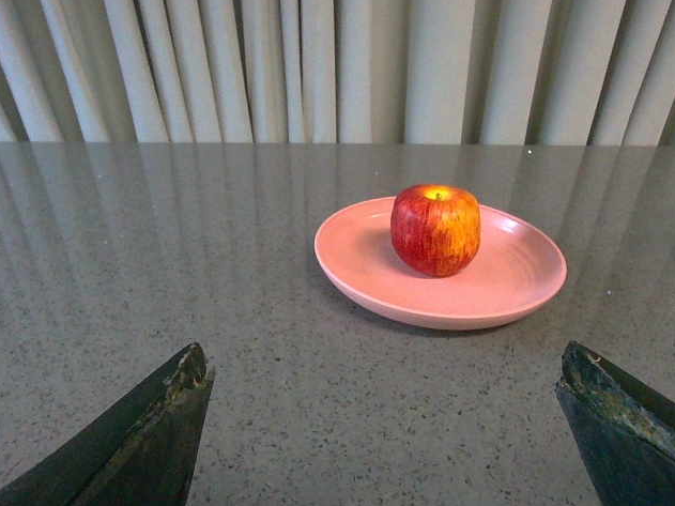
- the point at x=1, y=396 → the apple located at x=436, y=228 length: 286 mm.
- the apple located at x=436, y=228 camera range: 304 mm.
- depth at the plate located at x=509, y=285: 330 mm.
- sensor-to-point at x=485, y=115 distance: 724 mm.
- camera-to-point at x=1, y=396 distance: 237 mm.
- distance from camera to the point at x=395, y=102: 720 mm.
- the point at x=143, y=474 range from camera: 73 mm.
